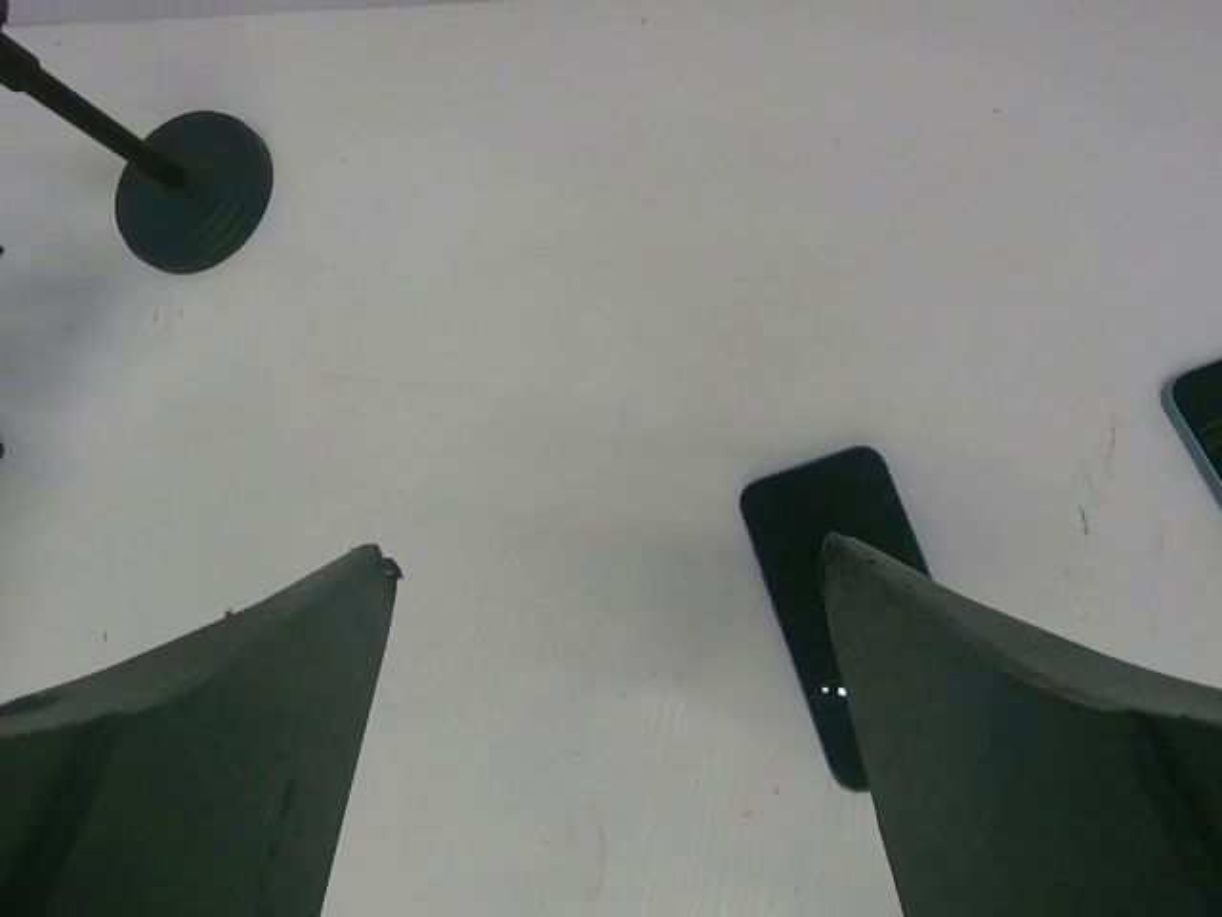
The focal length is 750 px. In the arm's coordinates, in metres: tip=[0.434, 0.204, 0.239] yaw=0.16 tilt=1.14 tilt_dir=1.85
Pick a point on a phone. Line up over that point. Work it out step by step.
Phone: pixel (846, 495)
Going straight down, the gripper lands at: (722, 614)
Offset right in the picture ≈ 0.060 m
Offset up in the picture ≈ 0.054 m
Picture right, in the arm's axes = (cos(yaw), sin(yaw)) = (cos(0.16), sin(0.16)) = (0.987, 0.159)
Picture up, in the arm's axes = (-sin(yaw), cos(yaw)) = (-0.159, 0.987)
Move = offset right × picture right + offset up × picture up = 0.060 × (0.987, 0.159) + 0.054 × (-0.159, 0.987) = (0.051, 0.063) m
New position = tip + move = (0.434, 0.204) + (0.051, 0.063) = (0.485, 0.267) m
Length of the move = √(0.051² + 0.063²) = 0.081 m
Lined up before moving (within 0.02 m)? 0.081 ≥ 0.02, so no
